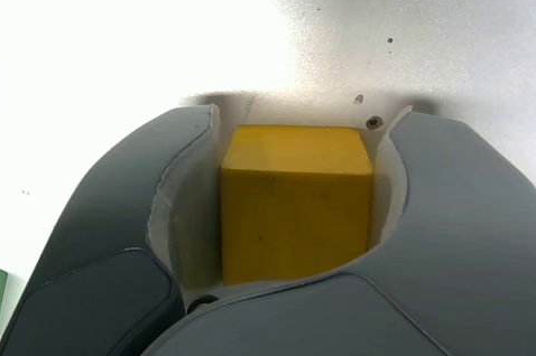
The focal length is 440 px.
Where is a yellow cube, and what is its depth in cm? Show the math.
Location: (297, 200)
Edge pixels: (220, 205), (371, 205)
Size in pixels = 371 - 220 = 151 px
True size ≈ 3.9 cm
Depth = focal length · true size / size in pixels = 440 · 3.9 / 151 = 11.4 cm
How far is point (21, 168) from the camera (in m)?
0.172
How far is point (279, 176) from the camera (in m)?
0.113
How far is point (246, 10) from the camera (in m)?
0.138
